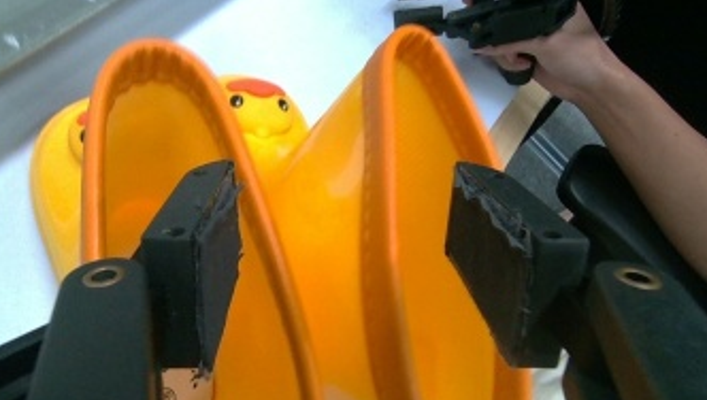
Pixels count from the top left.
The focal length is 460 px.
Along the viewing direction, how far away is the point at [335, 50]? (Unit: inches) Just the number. 15.1
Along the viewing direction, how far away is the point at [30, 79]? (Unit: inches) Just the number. 10.6
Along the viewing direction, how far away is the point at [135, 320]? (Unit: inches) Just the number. 2.4
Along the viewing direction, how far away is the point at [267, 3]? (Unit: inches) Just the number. 14.4
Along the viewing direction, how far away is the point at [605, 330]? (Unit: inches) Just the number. 2.7
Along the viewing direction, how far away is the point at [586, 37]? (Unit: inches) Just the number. 15.4
